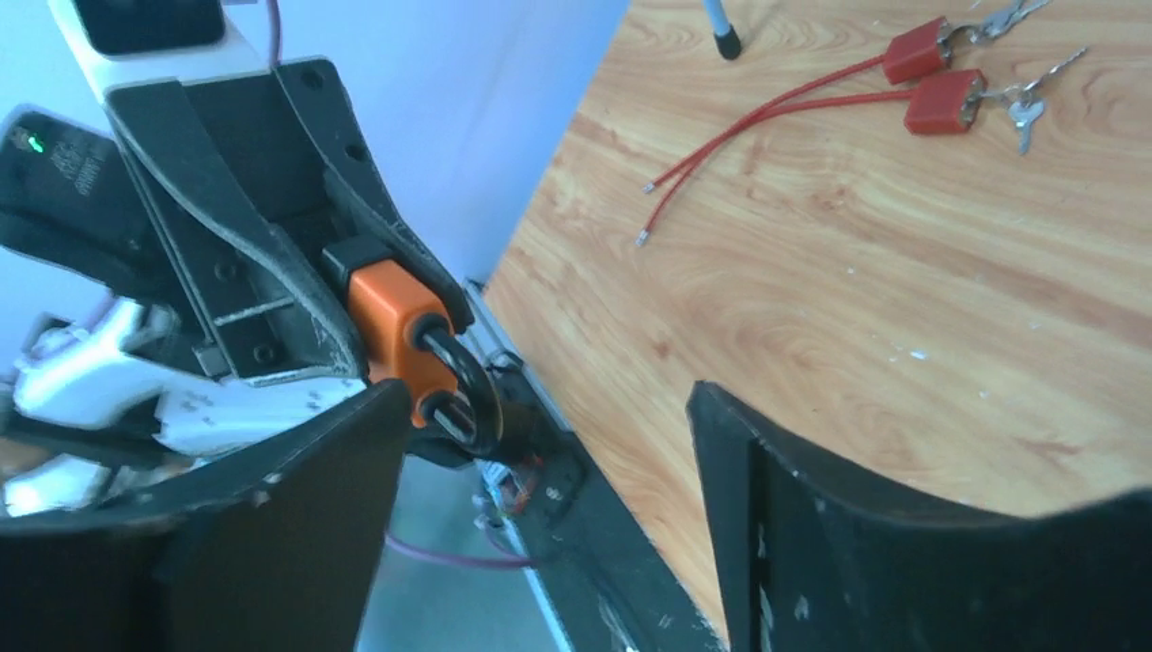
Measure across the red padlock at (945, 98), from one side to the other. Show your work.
Real size ≈ 3.6 cm
Edge pixels: (945, 72), (945, 132)
Size in the image = 132 - 72 = 60 px
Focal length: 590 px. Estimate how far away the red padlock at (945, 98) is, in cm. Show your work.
Depth = focal length × real size / size in the image = 590 × 3.6 / 60 = 35.4 cm
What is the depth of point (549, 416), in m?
0.572
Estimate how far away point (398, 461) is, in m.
0.137
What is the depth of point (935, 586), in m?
0.051
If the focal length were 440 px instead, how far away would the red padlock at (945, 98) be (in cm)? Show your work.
Depth = focal length × real size / size in the image = 440 × 3.6 / 60 = 26.4 cm
